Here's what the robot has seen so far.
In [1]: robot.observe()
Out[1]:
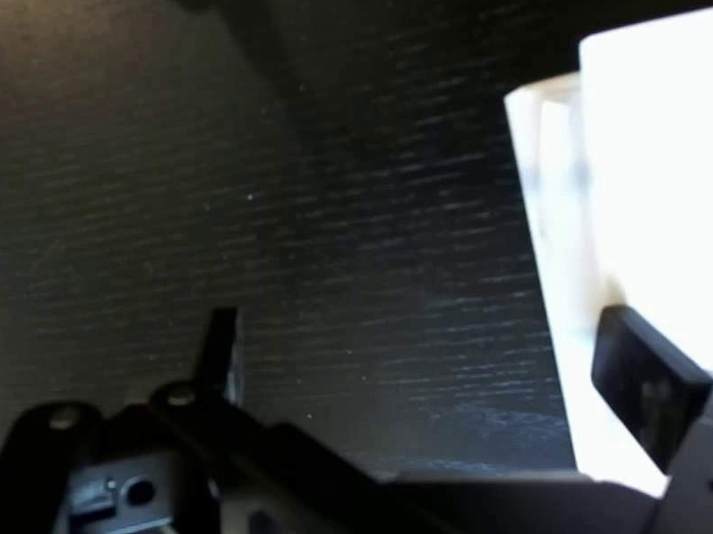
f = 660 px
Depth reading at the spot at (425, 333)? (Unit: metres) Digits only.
0.180

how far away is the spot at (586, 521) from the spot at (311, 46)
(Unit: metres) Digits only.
0.115

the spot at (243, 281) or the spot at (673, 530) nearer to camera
spot at (673, 530)

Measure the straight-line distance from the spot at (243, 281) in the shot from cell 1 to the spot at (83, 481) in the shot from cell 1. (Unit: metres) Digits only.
0.095

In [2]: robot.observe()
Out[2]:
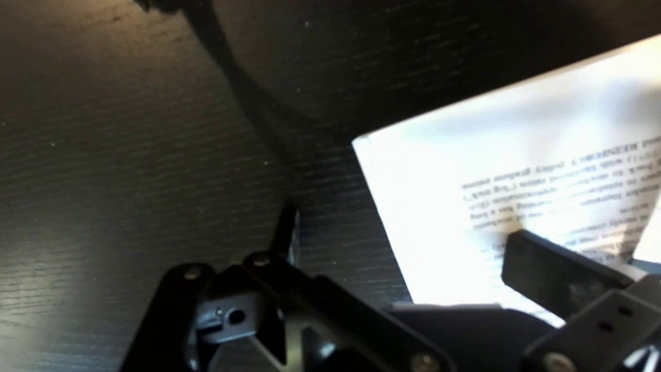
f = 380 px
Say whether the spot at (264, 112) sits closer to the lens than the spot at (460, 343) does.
No

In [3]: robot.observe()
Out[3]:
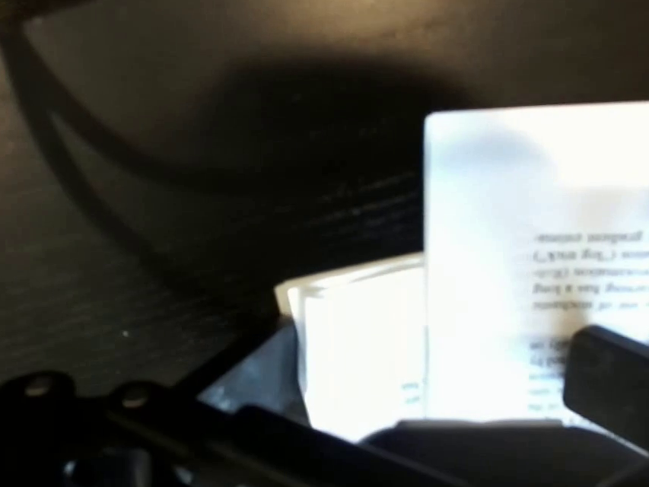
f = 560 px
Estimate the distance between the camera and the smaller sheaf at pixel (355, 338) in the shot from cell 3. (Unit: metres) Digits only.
0.141

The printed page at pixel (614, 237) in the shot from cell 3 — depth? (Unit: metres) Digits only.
0.135

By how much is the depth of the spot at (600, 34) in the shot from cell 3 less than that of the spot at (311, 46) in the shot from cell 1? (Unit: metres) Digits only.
0.033

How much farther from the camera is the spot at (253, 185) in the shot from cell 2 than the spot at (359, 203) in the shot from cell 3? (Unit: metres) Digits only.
0.024

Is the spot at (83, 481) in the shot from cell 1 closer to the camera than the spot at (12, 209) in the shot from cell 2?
Yes

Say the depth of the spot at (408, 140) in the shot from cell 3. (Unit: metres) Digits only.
0.128

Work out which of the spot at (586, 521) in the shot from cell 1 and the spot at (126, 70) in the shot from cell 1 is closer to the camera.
spot at (586, 521) in the shot from cell 1

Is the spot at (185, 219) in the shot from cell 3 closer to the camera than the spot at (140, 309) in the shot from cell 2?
Yes

